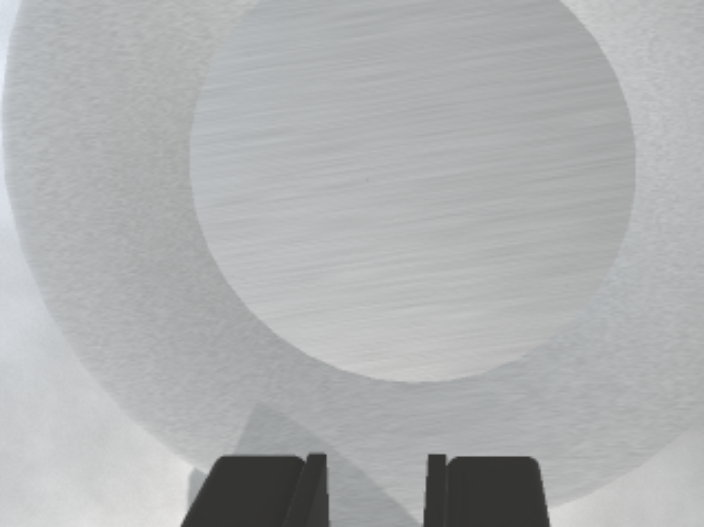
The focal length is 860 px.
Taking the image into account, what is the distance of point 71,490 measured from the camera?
35.6 cm

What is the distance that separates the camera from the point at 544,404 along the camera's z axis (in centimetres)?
31.1

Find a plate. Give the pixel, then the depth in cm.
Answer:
(411, 164), 29.4 cm

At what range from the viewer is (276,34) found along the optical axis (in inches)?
11.25

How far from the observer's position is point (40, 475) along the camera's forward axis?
35.6cm

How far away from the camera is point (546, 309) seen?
1.001 ft

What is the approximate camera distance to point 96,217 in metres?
0.304
